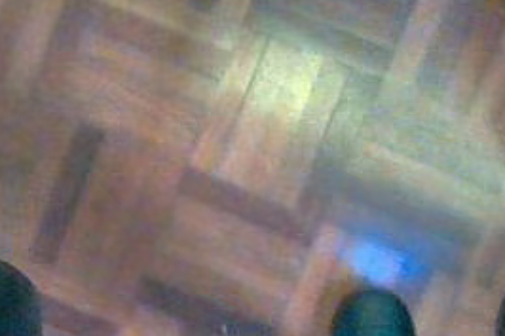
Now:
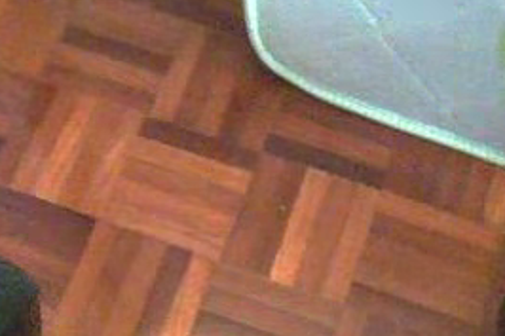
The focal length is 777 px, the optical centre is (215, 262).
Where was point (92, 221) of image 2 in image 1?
out of view
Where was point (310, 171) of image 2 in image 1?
out of view
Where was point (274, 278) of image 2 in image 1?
out of view
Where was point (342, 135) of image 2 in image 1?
out of view
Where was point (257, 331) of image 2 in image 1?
out of view
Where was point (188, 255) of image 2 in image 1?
out of view
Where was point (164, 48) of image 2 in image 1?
out of view
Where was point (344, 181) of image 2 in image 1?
out of view
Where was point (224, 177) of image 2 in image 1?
out of view
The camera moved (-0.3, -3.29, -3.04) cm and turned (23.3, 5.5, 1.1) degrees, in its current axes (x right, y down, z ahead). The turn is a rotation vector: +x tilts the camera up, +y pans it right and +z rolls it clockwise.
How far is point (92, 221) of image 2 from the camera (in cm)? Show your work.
In image 1: out of view, so can't triangulate
Depth ~ 71.7 cm
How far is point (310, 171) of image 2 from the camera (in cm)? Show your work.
In image 1: out of view, so can't triangulate
Depth ~ 73.0 cm
